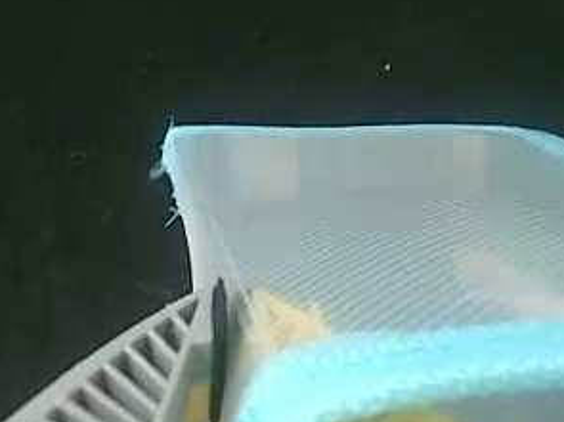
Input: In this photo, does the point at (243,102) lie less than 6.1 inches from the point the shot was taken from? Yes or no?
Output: No.
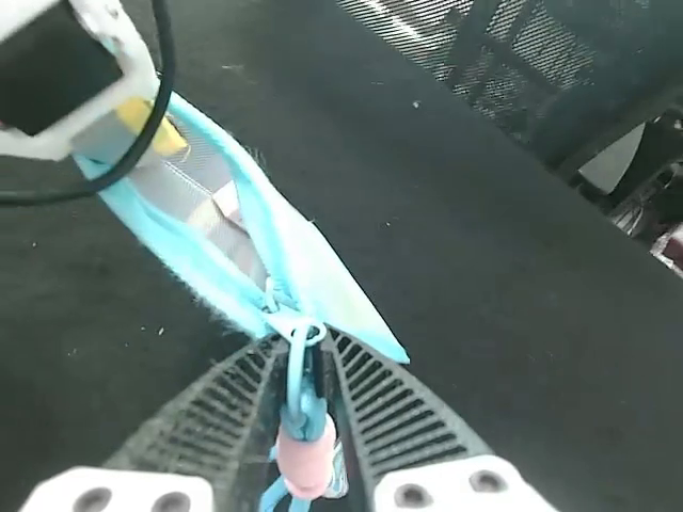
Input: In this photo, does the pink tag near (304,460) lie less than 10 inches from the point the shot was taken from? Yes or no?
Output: Yes.
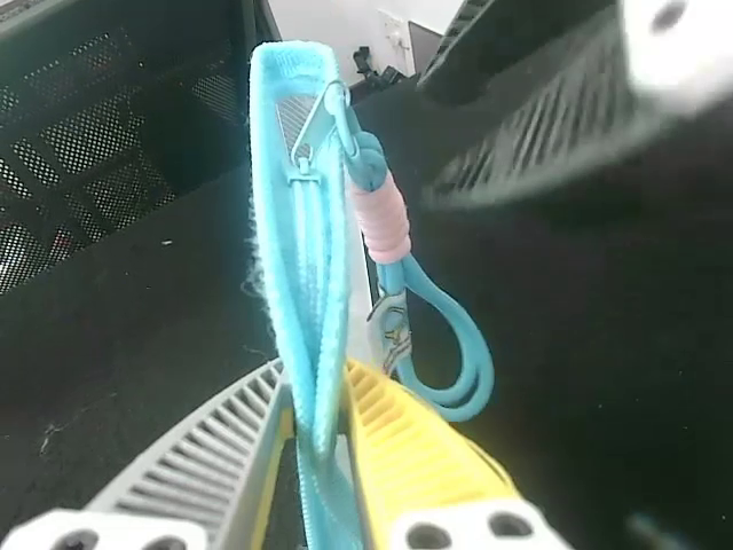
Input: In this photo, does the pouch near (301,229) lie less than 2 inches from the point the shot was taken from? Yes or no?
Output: No.
